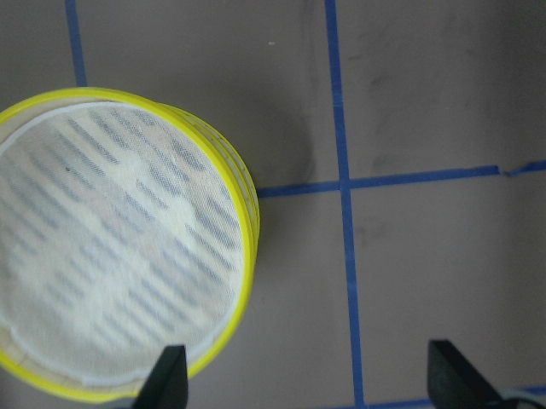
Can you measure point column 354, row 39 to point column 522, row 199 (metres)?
That's roughly 0.229 m.
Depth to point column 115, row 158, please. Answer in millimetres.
It's about 301 mm away.
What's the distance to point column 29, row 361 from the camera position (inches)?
I'd say 11.5 in.
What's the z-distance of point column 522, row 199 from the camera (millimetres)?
It's roughly 394 mm from the lens.
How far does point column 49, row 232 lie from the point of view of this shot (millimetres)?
Somewhere near 304 mm.
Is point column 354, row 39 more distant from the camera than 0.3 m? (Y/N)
Y
